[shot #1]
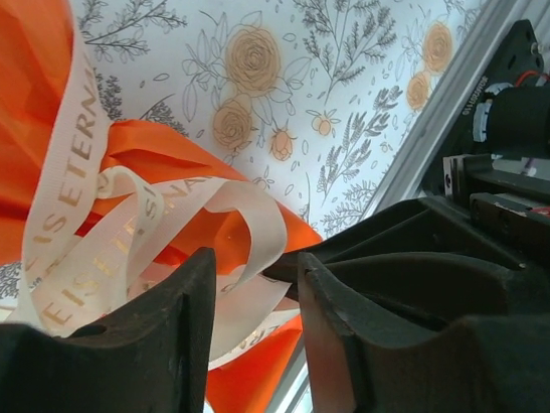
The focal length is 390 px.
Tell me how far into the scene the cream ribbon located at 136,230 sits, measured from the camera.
137mm

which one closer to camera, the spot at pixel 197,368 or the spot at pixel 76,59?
the spot at pixel 197,368

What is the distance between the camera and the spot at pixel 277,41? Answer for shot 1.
245mm

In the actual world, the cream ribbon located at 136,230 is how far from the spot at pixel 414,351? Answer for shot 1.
114mm

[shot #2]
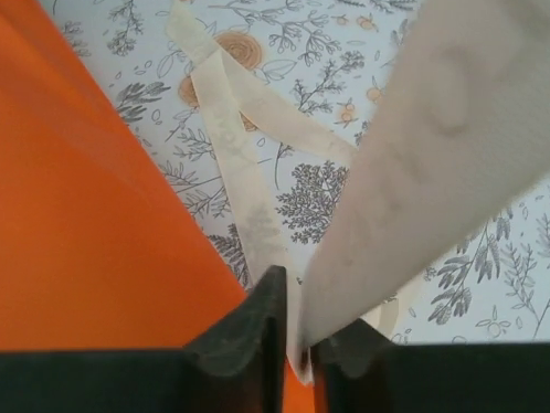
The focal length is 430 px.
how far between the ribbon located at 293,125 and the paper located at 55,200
158mm

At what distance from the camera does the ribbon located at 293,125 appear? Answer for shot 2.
293mm

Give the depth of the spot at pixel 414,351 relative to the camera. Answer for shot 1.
42mm

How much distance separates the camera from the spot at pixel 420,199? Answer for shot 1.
178mm

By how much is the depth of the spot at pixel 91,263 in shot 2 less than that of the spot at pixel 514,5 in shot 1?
200mm

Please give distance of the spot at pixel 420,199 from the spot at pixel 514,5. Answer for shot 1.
324mm

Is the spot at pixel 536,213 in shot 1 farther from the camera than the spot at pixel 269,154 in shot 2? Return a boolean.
false

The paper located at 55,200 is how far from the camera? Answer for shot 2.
188mm

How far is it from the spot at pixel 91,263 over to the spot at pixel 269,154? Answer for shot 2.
135mm

